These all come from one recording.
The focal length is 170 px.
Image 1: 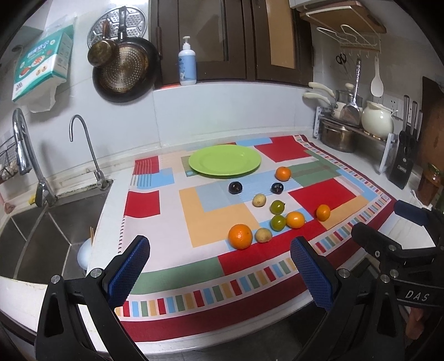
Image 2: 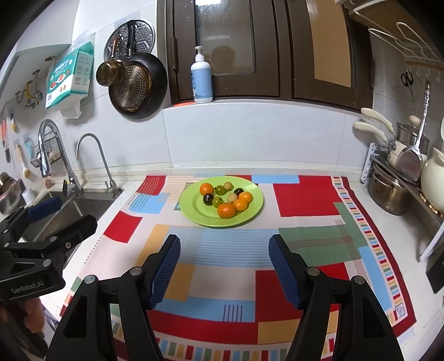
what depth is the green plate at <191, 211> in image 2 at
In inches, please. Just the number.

16.2

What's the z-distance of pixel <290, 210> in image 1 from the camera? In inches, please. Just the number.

13.1

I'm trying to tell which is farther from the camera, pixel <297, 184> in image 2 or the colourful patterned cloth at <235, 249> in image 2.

pixel <297, 184> in image 2

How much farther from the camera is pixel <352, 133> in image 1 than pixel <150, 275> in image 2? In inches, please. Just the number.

18.6

